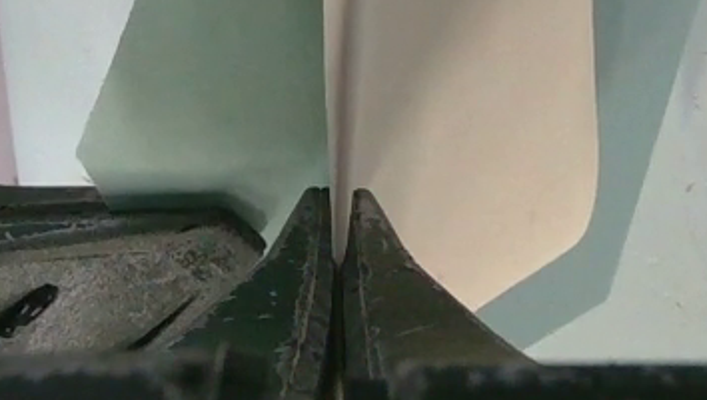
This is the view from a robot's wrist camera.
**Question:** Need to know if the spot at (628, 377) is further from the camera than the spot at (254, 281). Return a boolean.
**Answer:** false

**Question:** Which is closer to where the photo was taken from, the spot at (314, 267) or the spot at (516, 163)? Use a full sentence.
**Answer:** Comparing the spot at (314, 267) and the spot at (516, 163), the smaller distance from the camera belongs to the spot at (314, 267).

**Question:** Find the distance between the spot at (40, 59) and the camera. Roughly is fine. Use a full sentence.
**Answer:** Seen from the camera, the spot at (40, 59) lies at a depth of 617 millimetres.

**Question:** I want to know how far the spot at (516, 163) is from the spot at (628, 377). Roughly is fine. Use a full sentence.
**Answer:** The distance of the spot at (516, 163) from the spot at (628, 377) is about 168 millimetres.

